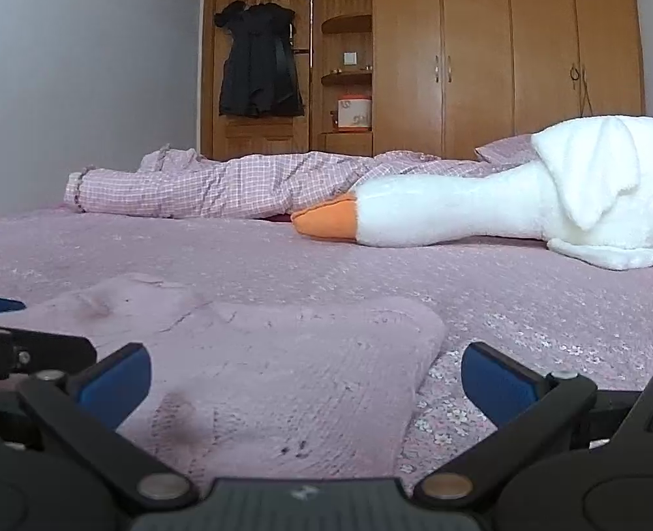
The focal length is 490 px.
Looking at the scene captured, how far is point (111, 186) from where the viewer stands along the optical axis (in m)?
1.056

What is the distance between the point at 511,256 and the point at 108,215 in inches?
34.42

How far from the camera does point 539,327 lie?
395mm

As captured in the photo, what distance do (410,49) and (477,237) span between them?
211.9 centimetres

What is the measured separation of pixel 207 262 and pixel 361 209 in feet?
0.852

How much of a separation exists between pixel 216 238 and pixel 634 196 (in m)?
0.710

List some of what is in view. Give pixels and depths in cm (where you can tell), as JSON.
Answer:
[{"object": "pink knitted garment", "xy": [273, 361]}, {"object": "floral bedspread", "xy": [592, 322], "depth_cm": 40.4}]

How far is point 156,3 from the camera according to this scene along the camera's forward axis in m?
2.971

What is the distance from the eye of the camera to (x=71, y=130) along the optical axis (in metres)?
2.435

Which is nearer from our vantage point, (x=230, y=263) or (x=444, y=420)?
(x=444, y=420)

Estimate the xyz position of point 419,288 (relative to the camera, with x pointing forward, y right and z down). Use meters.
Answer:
(0.531, 0.103, 0.025)

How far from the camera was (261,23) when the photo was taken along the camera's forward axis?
3.211 m

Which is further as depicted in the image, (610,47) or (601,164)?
(610,47)

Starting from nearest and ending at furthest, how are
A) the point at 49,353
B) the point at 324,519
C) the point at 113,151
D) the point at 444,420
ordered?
the point at 324,519 → the point at 49,353 → the point at 444,420 → the point at 113,151

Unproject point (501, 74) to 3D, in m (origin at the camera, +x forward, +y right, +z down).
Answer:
(2.495, 1.004, -1.073)

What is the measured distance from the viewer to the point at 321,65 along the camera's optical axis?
3.307 meters

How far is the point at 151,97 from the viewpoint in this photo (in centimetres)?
307.7

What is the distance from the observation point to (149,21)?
2920 mm
